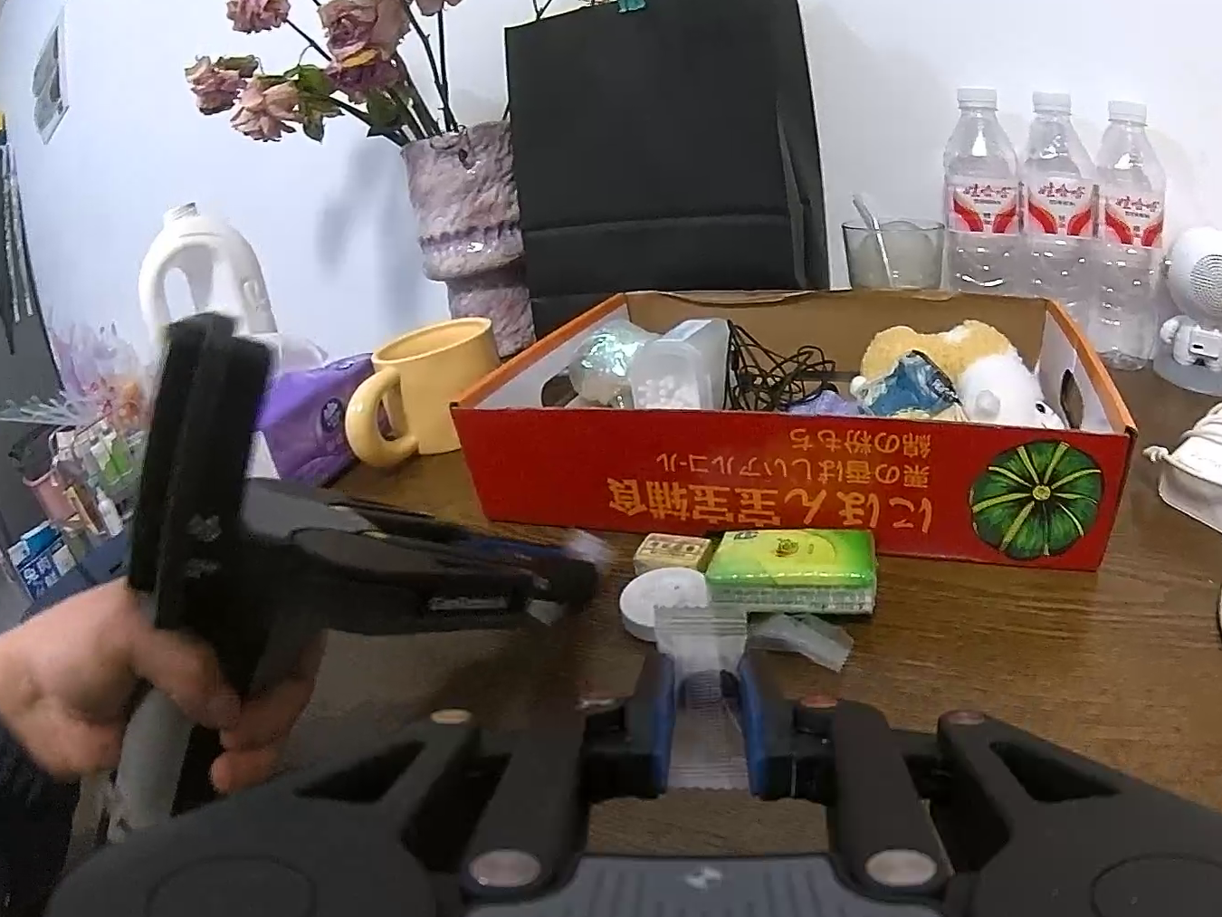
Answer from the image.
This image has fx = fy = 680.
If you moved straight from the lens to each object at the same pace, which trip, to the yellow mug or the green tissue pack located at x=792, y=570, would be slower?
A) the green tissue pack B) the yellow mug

B

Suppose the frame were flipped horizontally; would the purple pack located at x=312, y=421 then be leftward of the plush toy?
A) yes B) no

B

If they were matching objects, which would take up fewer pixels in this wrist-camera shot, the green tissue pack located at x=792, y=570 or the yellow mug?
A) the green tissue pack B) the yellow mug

B

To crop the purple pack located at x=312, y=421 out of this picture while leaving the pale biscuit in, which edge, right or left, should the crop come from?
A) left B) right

A

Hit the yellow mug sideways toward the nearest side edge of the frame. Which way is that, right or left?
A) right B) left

B

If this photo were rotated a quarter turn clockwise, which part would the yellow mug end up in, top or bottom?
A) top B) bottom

A

